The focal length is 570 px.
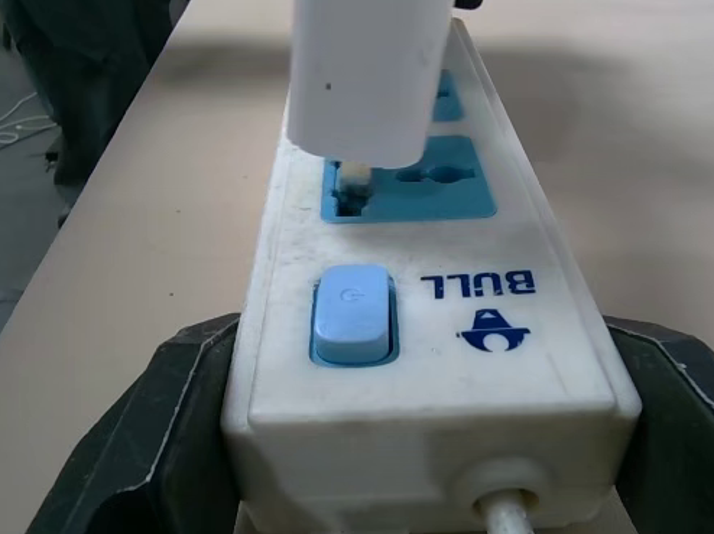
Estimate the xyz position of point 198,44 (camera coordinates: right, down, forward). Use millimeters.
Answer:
(-78, -110, 285)

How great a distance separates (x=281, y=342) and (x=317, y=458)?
0.65 inches

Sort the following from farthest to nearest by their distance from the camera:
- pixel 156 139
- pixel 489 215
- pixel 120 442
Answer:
pixel 156 139, pixel 489 215, pixel 120 442

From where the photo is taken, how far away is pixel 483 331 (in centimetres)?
7.9

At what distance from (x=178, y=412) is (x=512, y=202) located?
6.8cm

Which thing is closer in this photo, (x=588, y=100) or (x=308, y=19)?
(x=308, y=19)

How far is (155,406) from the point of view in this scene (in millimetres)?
67

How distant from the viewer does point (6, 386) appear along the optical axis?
0.12 metres

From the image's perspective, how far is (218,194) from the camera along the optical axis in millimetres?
179

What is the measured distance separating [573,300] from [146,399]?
0.196 feet

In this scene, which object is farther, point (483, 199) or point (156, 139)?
point (156, 139)

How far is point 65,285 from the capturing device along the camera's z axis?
0.15 m

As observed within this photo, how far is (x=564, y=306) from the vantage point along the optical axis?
8.2 centimetres

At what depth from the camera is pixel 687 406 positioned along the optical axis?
6.5 cm

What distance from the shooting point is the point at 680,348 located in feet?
0.24

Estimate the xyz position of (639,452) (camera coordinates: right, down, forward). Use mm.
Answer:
(37, 25, 74)

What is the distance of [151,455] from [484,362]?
0.04 metres

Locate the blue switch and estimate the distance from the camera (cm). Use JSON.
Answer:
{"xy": [351, 313], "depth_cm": 7.8}

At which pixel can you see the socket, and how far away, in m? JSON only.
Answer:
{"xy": [405, 181], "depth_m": 0.111}
